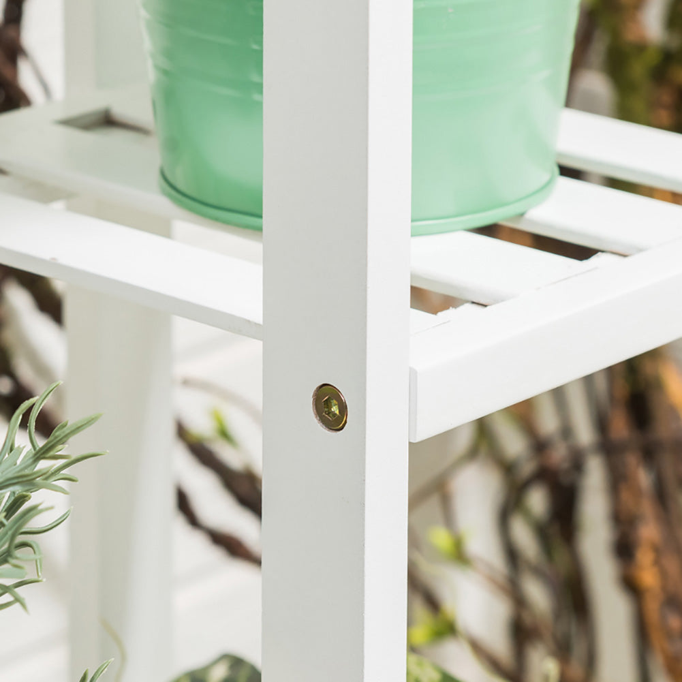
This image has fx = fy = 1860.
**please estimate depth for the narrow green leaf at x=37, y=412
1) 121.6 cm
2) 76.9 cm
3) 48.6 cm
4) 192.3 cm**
3

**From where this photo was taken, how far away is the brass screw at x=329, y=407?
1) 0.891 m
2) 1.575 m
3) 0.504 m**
3

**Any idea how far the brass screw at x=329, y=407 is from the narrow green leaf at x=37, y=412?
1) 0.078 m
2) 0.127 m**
1

